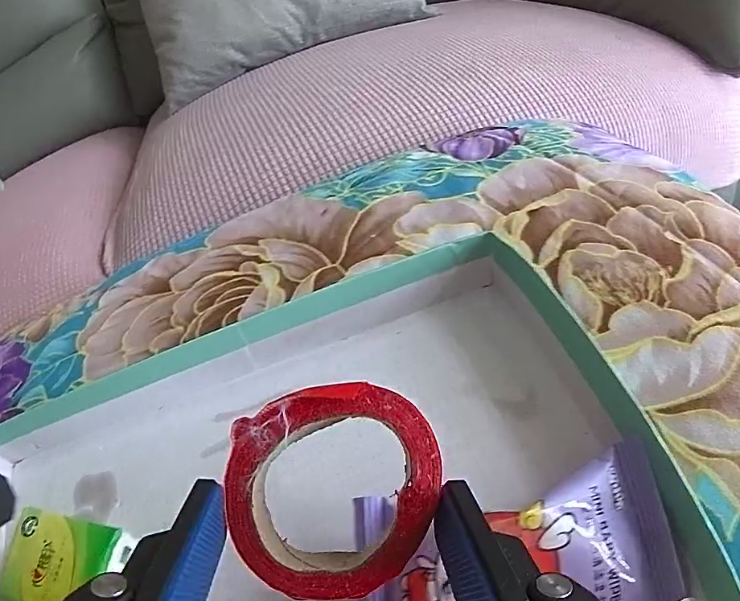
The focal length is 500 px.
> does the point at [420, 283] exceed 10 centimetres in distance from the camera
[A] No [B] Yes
[B]
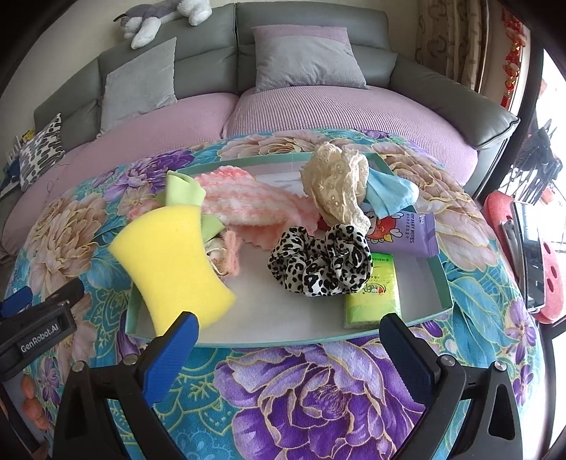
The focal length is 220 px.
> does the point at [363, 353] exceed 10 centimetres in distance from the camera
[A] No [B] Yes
[B]
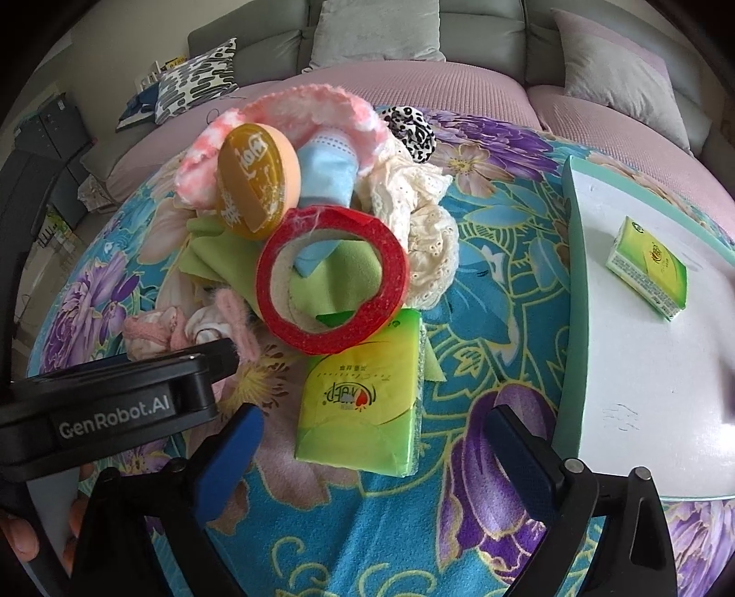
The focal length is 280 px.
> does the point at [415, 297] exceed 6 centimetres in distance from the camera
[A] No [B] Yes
[B]
